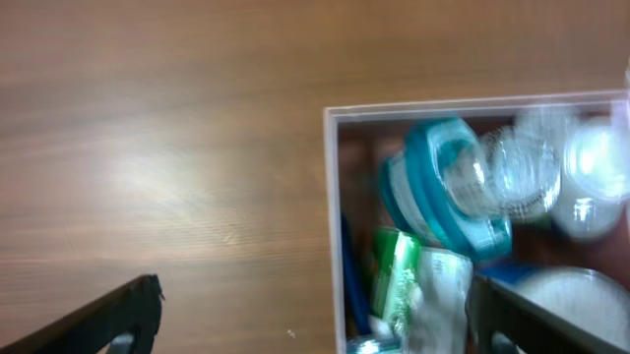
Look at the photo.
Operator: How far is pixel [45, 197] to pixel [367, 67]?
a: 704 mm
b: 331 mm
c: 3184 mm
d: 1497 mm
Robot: b
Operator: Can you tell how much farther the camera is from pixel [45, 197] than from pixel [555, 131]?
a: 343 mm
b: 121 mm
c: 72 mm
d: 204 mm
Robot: b
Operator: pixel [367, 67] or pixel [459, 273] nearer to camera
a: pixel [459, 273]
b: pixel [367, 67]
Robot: a
